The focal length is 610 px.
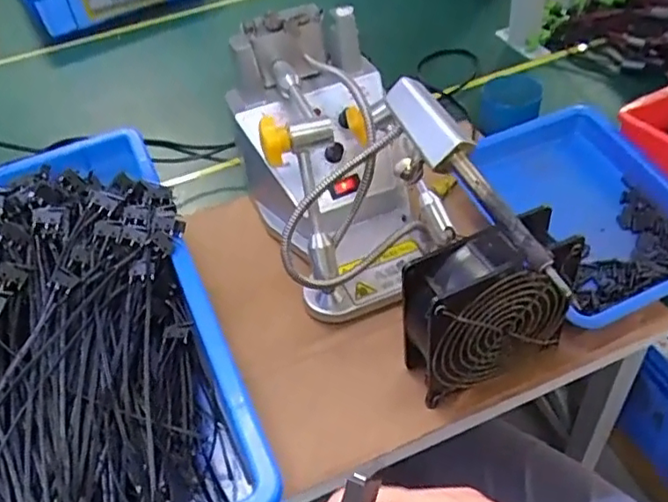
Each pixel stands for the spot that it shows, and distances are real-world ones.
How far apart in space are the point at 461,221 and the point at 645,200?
17.0 centimetres

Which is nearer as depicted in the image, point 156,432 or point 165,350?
point 156,432

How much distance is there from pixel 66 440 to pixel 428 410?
0.250 m

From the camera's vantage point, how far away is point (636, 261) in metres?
0.511

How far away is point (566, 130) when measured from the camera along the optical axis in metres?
0.600

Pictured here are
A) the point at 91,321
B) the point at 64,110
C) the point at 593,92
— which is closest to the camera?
the point at 91,321

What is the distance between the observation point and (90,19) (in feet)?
3.187

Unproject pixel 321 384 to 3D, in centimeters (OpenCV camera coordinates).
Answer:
(-1.0, 10.5, 48.3)

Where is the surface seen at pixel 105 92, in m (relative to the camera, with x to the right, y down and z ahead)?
(-0.344, -0.238, 0.926)

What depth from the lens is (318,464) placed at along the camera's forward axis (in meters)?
0.439

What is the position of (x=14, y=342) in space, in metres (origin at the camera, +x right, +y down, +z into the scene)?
(-0.226, 0.065, 0.435)

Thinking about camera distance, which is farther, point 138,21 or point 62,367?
point 138,21

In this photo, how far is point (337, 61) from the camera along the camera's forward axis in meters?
0.582

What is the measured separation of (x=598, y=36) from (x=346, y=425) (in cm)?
60.6

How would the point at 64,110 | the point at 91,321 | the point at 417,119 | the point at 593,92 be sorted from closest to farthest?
the point at 417,119, the point at 91,321, the point at 593,92, the point at 64,110

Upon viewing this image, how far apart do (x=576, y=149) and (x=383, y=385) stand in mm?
315

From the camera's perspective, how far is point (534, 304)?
41.9 centimetres

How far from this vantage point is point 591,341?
47.3 cm

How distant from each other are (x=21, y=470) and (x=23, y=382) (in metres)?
0.061

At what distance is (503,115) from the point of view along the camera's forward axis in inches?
26.93

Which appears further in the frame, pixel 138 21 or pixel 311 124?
pixel 138 21

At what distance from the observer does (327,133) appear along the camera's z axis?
0.474m

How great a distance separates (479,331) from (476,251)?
55 millimetres
